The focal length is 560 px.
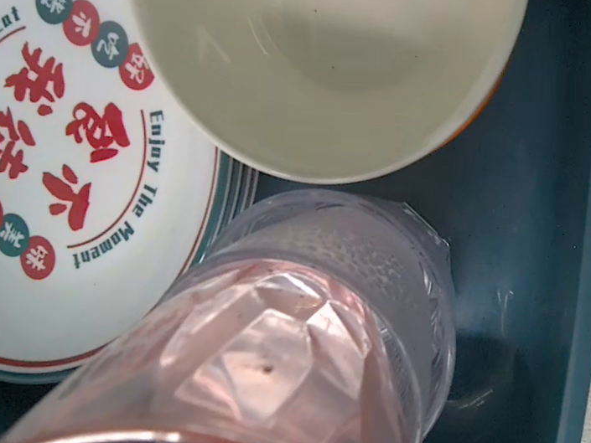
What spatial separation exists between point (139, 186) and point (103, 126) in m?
0.030

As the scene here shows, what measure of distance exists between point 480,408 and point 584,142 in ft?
0.408

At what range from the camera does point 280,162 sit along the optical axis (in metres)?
0.164

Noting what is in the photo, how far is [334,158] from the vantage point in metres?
0.163

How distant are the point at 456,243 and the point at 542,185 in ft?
0.144

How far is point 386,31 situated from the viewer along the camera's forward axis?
196 millimetres

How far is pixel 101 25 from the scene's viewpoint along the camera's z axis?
0.263 meters

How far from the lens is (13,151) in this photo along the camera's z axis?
287 millimetres

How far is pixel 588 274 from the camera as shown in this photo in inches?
6.24

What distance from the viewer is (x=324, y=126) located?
0.585ft

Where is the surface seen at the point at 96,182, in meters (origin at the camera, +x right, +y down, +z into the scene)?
(-0.083, -0.016, 0.271)

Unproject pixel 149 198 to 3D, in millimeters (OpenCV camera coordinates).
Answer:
(-59, -10, 261)

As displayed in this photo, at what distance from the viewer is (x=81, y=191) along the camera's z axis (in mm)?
275

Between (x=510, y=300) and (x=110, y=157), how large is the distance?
0.599 ft

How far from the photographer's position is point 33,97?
0.280 m

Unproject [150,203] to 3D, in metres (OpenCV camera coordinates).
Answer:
(-0.058, -0.007, 0.261)
